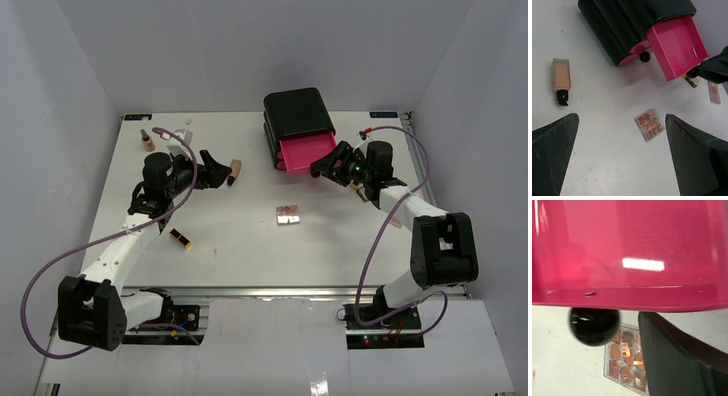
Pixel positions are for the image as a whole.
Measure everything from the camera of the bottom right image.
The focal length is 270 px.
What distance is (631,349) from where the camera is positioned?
0.31 m

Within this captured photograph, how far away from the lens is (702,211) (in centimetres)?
12.5

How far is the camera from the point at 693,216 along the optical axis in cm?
12.8

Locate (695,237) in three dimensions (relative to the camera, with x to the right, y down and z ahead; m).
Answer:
(0.030, -0.029, 0.130)

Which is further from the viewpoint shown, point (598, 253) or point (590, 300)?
point (598, 253)

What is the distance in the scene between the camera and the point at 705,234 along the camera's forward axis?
0.414 ft

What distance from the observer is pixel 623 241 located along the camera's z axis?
163 millimetres

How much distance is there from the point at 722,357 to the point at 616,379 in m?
0.26

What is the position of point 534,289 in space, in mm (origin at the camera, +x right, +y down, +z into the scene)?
(-79, -7, 218)

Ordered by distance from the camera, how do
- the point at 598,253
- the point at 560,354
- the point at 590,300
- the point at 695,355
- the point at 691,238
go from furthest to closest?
the point at 560,354, the point at 598,253, the point at 590,300, the point at 691,238, the point at 695,355

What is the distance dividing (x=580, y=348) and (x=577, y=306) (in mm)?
241

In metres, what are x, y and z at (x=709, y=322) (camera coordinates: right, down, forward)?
(0.068, 0.022, 0.251)

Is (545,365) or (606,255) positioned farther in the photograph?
(545,365)

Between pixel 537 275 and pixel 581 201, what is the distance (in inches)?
2.98

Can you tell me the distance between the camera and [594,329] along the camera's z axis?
159 millimetres

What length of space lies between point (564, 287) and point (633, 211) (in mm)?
90

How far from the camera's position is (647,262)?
0.505 feet

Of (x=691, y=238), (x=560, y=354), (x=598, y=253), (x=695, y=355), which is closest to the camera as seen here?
(x=695, y=355)

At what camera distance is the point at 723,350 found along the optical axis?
0.799ft

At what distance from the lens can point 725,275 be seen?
0.10 m

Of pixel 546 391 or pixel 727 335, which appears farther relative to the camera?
pixel 546 391

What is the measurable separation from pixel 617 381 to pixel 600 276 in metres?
0.19
